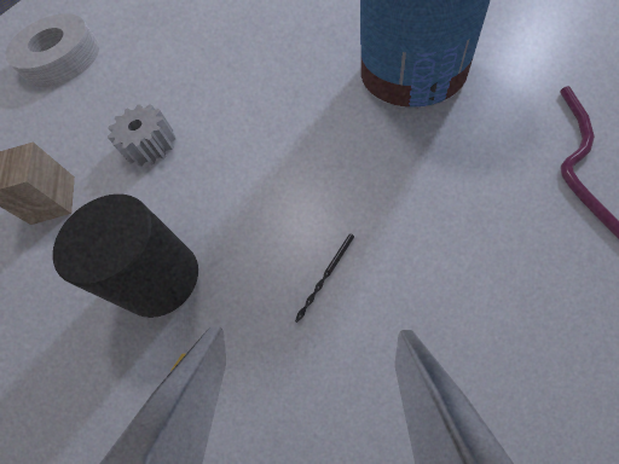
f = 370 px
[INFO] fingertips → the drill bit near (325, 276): 73mm.
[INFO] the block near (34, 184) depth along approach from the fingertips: 109mm.
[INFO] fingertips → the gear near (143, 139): 189mm.
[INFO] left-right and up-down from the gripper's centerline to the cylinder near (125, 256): 81mm left / 16mm up.
